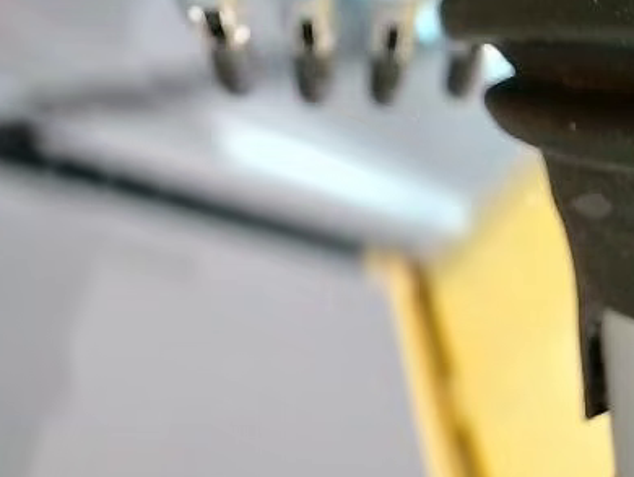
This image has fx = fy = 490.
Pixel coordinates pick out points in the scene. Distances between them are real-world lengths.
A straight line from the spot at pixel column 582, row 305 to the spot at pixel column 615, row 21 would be 1.6 inches long.
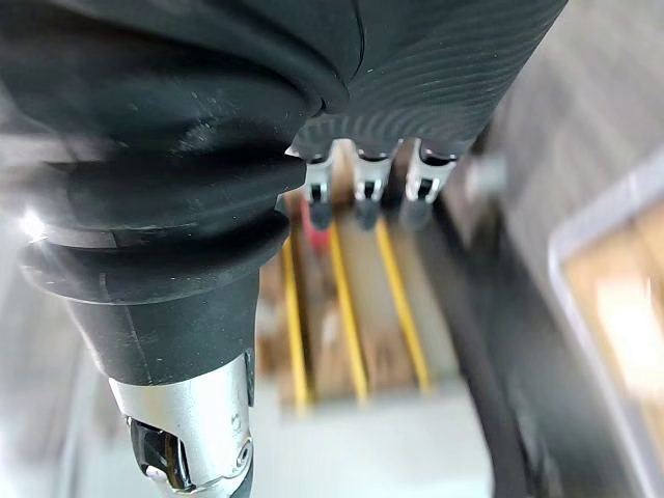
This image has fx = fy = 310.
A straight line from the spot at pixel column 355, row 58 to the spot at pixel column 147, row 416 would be 3.0 inches long.
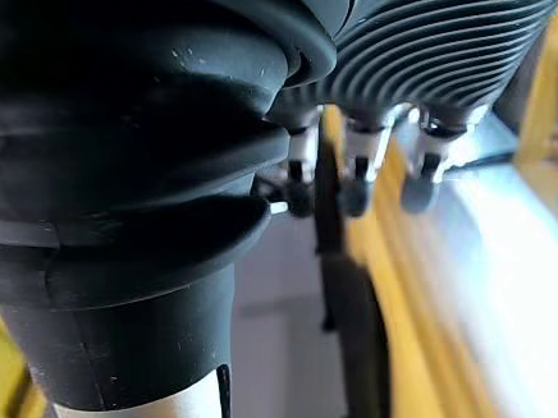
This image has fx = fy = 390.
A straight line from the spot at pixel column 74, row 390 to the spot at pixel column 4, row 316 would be 0.7 inches long.
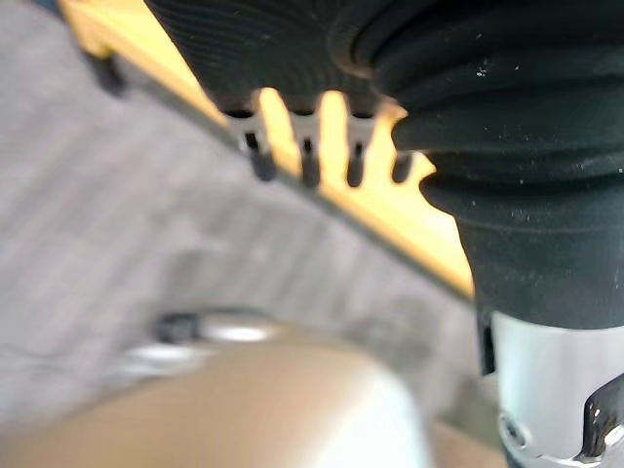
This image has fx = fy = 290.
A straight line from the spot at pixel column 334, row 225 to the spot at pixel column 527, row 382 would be 21.1 inches long.
